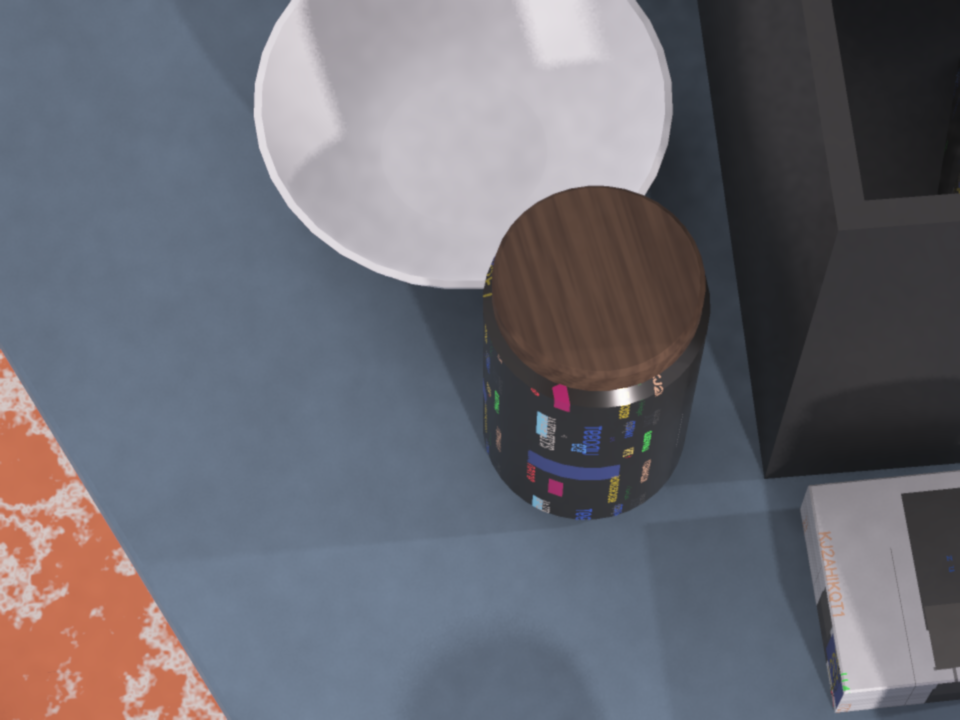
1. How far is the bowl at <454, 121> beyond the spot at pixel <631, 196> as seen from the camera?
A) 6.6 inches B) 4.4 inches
A
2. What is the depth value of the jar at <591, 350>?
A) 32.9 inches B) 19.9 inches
A
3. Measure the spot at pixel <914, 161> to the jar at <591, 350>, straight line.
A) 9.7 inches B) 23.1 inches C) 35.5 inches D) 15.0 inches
A
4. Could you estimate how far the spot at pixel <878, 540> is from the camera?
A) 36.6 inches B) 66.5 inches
A
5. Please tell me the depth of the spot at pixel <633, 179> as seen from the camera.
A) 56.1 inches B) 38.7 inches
B
